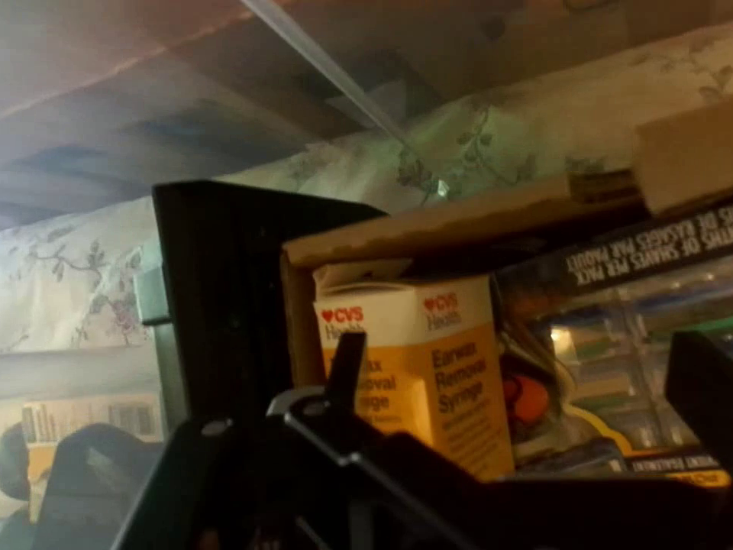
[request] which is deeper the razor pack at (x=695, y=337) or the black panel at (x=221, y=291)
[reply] The black panel.
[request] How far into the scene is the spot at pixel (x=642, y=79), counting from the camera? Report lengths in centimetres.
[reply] The depth is 22.4 centimetres.
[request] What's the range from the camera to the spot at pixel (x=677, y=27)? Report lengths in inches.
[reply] Roughly 8.5 inches from the viewpoint.
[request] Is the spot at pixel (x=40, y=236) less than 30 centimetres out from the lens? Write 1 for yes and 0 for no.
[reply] 0
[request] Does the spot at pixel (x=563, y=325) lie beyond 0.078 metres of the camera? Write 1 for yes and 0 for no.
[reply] 1
